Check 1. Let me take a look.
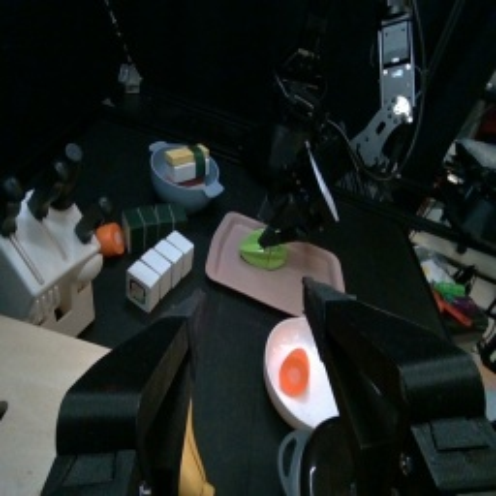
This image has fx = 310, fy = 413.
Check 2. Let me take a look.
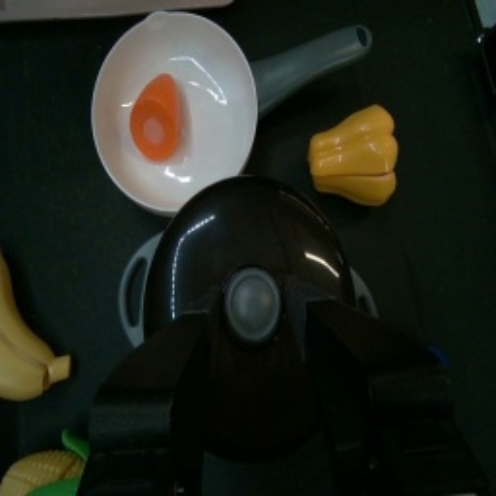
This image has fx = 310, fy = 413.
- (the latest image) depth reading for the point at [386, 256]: 236 mm.
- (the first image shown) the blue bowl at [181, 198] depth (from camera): 500 mm.
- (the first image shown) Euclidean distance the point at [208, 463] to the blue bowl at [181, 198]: 310 mm.
